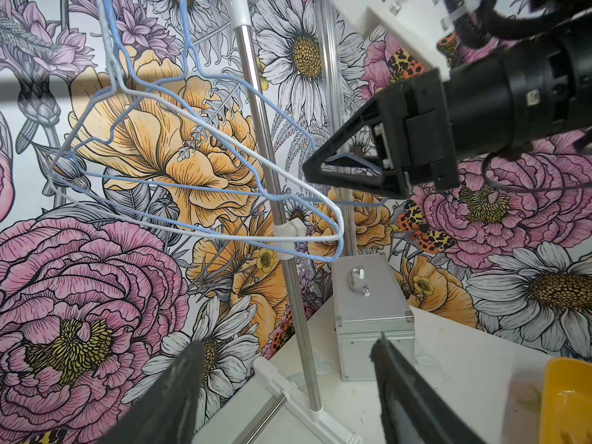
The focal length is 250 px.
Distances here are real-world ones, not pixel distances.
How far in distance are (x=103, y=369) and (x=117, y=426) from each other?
1.564 feet

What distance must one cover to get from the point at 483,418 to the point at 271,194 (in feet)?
1.825

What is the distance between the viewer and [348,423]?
1.668ft

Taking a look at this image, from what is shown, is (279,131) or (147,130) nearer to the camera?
(147,130)

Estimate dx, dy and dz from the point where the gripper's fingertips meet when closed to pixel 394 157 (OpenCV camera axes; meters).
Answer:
(0.066, -0.088, 0.068)

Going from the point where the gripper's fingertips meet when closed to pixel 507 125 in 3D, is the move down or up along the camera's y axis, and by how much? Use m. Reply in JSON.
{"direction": "up", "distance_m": 0.103}

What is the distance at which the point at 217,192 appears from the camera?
0.518 meters

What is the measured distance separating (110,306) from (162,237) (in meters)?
0.127

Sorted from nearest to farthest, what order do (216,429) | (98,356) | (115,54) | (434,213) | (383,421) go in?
(383,421)
(115,54)
(98,356)
(216,429)
(434,213)

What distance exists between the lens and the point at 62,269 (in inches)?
14.05

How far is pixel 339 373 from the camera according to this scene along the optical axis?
60.6 cm

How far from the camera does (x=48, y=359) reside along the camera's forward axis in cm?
35.8

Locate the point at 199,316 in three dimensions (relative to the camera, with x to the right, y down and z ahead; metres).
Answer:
(-0.203, 0.185, 0.524)

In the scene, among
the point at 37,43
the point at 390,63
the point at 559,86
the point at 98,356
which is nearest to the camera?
the point at 559,86

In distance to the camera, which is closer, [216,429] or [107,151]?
[107,151]

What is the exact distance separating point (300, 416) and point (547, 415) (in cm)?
41.3

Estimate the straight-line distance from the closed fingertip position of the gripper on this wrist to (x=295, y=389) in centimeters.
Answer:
52.7

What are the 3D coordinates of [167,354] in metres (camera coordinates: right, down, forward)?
(-0.249, 0.239, 0.483)

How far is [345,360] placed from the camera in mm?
565

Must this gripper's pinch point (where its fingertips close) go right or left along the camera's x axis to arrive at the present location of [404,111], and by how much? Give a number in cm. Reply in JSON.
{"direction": "right", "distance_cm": 6.9}

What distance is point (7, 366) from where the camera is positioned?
12.92 inches

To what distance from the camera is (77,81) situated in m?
0.345

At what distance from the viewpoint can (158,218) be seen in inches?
17.43

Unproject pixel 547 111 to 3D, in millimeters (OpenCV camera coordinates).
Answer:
(144, -60, 144)

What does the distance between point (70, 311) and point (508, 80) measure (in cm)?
55.0

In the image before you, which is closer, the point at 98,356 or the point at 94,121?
the point at 94,121

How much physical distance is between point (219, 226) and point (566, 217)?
2.299 ft
